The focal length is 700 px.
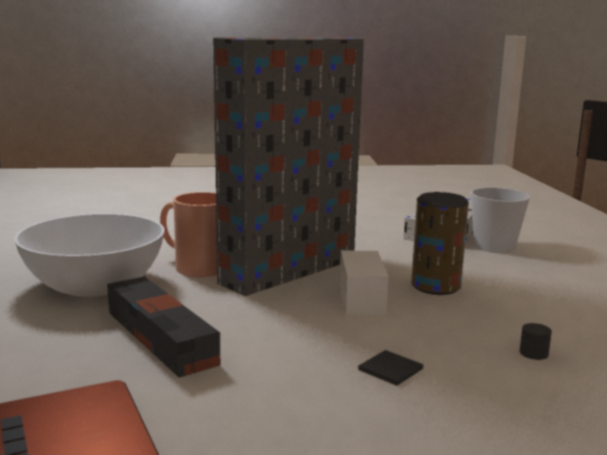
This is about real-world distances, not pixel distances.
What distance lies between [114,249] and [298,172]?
0.910 feet

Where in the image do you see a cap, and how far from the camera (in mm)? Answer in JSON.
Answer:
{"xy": [535, 341], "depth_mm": 720}

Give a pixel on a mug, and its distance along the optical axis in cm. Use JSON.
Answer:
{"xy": [193, 233], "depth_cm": 92.3}

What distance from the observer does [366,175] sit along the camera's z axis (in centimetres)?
156.1

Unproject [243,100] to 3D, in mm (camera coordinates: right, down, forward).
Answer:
(-69, -145, 809)

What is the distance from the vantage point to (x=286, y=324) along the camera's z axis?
0.800 meters

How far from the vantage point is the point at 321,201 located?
0.938 m

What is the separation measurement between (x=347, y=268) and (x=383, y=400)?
22.4cm

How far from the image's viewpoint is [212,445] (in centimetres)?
57.5

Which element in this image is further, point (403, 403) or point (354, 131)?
point (354, 131)

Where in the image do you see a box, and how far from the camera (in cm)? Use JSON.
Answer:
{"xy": [165, 326], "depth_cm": 70.2}

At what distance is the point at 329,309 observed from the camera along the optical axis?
84.4 centimetres

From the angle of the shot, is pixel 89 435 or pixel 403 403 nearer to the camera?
pixel 89 435

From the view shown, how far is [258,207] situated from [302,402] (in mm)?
291

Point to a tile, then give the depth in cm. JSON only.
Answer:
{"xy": [391, 367], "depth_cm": 69.5}

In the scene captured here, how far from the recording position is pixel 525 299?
0.885 meters

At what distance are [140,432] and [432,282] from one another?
0.442 metres

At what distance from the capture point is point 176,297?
0.872 metres

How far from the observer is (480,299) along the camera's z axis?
0.883m

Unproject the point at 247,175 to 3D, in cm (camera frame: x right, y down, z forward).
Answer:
(-6.7, -6.1, 83.5)

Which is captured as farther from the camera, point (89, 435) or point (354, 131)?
point (354, 131)
